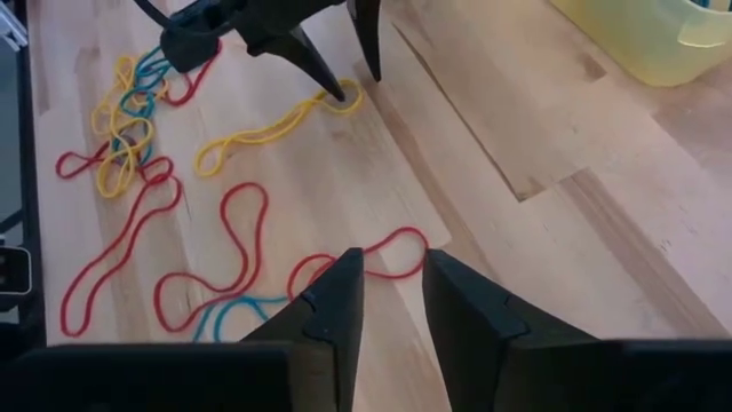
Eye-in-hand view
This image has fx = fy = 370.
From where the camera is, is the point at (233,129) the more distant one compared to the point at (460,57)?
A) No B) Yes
B
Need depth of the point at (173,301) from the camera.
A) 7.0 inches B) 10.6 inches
B
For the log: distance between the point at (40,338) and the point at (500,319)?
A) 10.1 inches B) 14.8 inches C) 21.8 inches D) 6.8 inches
B
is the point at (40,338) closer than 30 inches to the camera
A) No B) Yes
B
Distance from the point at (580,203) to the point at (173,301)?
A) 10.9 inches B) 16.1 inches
A
